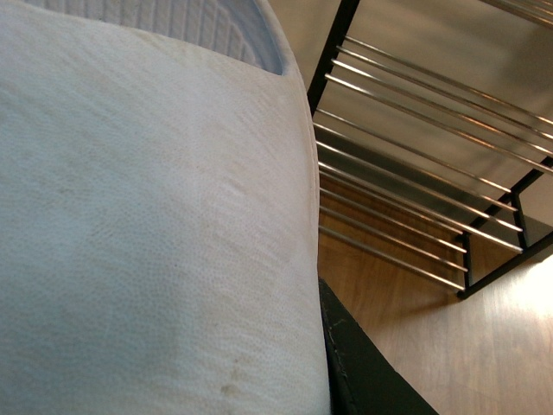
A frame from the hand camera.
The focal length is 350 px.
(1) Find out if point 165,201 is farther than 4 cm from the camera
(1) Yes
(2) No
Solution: 1
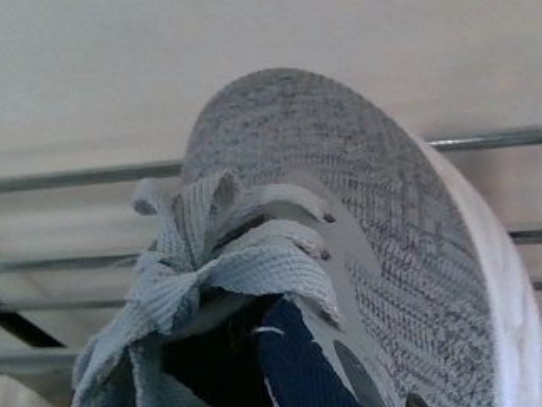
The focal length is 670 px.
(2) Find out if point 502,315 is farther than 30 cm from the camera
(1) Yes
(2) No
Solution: 2
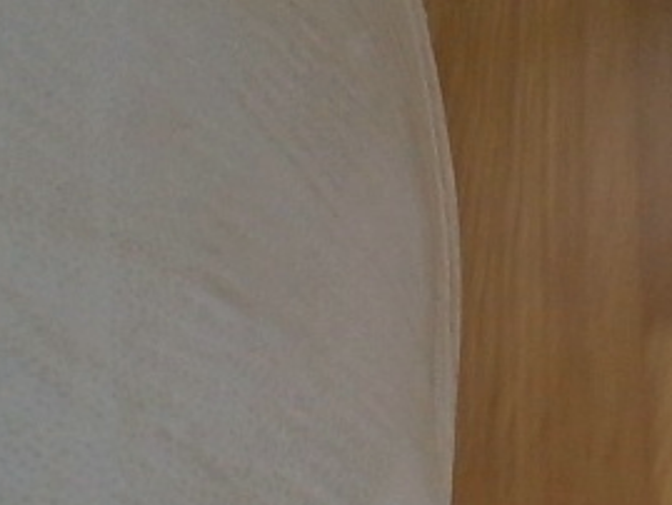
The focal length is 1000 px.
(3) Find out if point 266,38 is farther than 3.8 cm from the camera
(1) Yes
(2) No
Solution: 1
